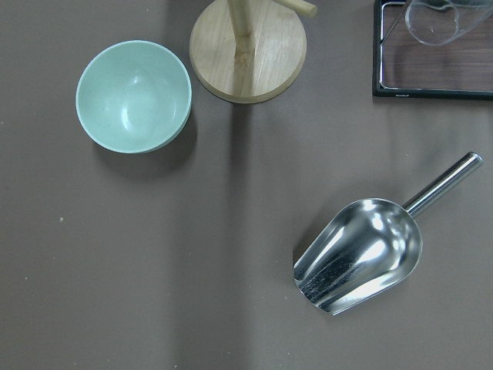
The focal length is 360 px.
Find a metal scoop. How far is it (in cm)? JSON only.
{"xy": [367, 250], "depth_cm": 40.3}
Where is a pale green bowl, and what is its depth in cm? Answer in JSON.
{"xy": [134, 89], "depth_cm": 45.4}
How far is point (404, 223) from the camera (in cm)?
38.5
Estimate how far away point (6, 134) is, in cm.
47.0
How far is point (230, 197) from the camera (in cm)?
44.1
